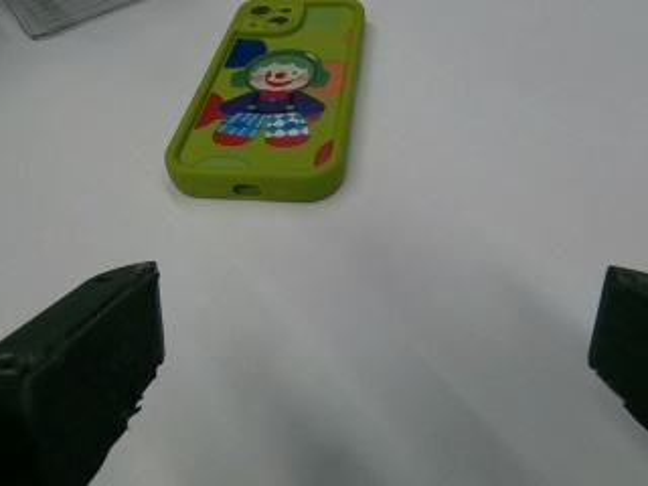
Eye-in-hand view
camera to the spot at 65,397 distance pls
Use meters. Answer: 0.061 m
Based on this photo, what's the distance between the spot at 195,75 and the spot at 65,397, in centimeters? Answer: 21.7 cm
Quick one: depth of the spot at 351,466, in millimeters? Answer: 120 mm
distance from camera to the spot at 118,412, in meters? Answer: 0.072 m
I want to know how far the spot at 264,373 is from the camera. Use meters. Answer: 0.138 m
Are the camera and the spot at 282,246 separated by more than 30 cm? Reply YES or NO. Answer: NO
